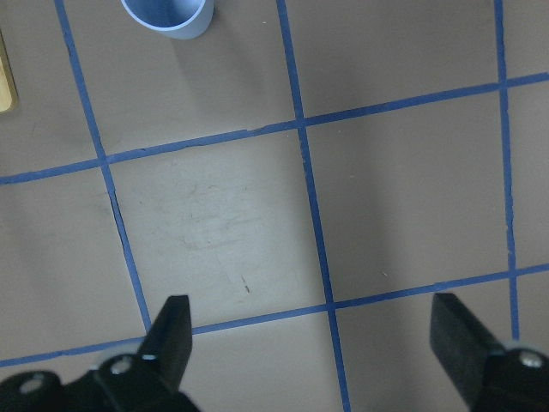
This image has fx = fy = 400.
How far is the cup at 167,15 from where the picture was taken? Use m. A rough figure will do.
0.44 m
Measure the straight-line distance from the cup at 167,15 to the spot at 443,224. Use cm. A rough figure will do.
41 cm
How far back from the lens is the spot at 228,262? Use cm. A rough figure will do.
51 cm
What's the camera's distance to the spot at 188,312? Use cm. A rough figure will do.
14 cm
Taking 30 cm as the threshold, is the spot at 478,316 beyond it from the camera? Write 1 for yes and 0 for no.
1
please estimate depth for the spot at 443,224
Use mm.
504 mm
